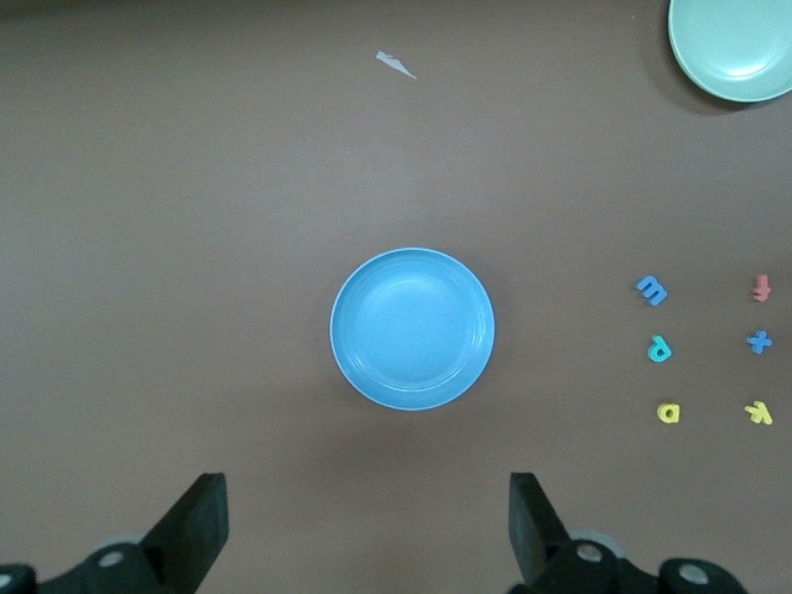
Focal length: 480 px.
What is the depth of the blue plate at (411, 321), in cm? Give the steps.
True size ≈ 19.6 cm
Opposite edges: (339, 365), (485, 292)
Size in pixels = √((485 − 339)² + (365 − 292)²) = 163 px
Depth = focal length × true size / size in pixels = 480 × 19.6 / 163 = 57.7 cm
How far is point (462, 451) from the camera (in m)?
0.616
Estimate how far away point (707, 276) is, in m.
0.606
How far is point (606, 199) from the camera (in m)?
0.594
